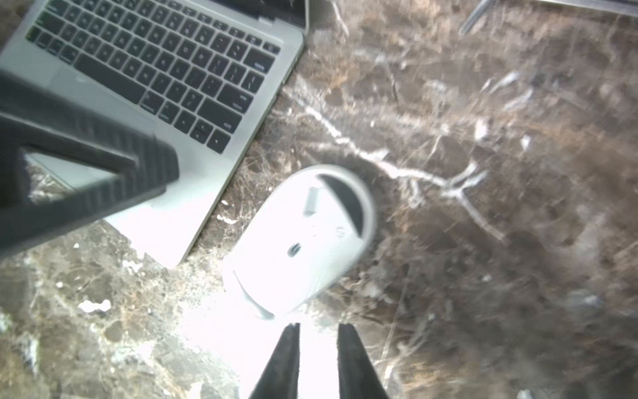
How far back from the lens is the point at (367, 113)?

0.183 m

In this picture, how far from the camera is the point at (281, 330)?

0.166 m

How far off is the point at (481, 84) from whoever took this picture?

0.174 m

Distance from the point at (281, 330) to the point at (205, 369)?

0.066 m

